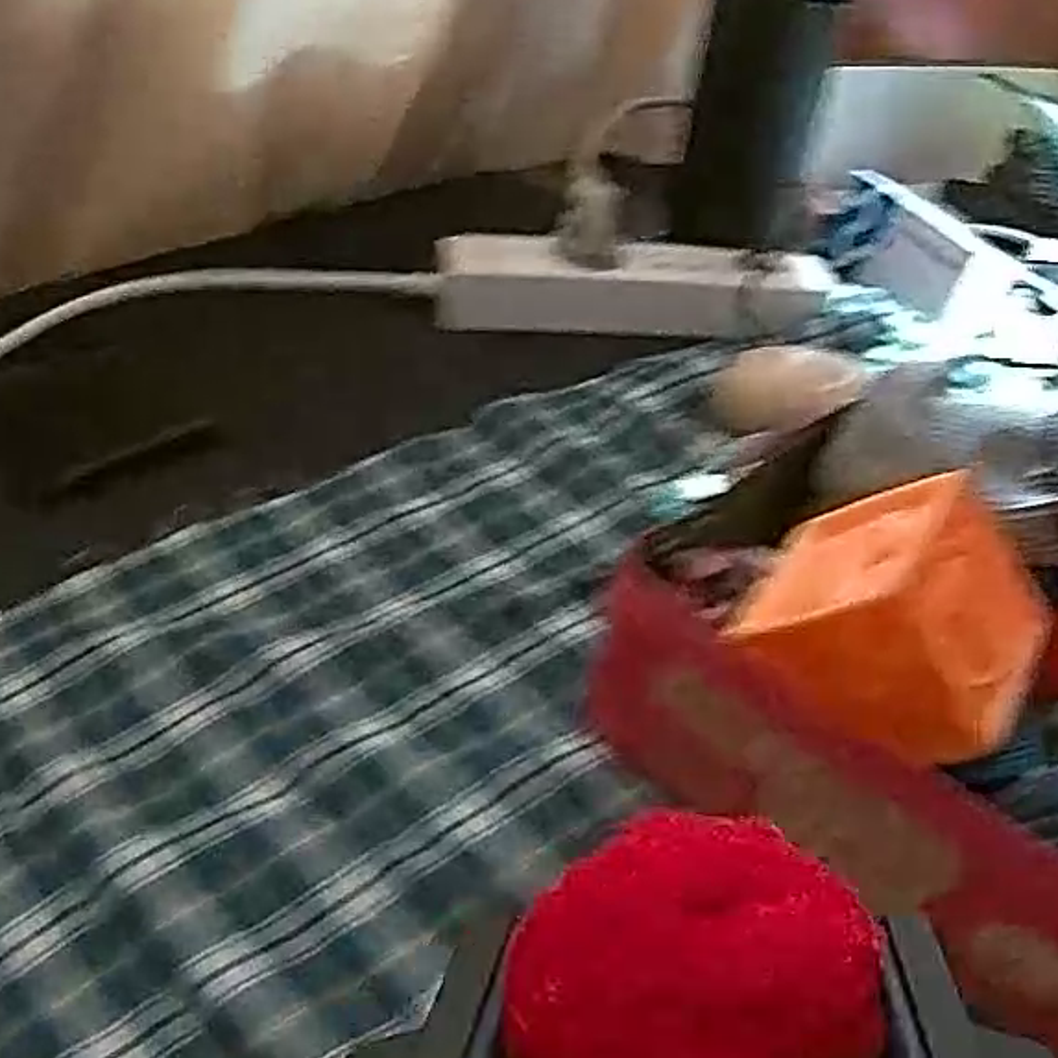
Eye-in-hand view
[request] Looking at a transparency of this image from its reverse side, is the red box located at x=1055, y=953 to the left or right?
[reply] left
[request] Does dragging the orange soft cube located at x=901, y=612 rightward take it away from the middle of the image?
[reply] yes
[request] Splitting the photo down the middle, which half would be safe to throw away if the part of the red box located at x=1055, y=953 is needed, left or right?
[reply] left
